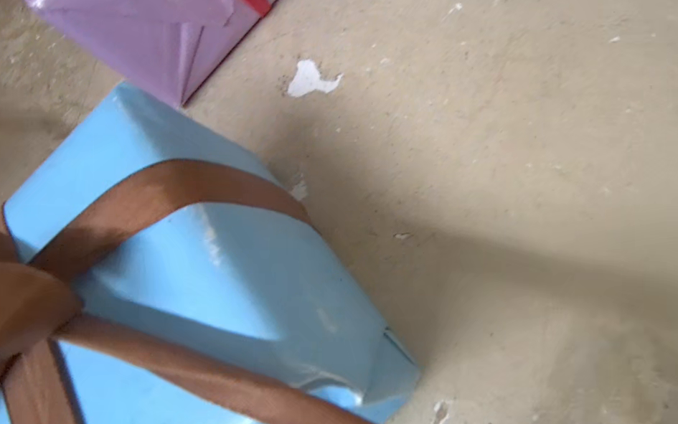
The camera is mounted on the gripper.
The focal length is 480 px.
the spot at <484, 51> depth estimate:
22.0 cm
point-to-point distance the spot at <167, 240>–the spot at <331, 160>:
10.1 cm
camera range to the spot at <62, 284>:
15.9 cm
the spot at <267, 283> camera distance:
14.9 cm
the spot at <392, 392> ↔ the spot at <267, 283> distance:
5.5 cm
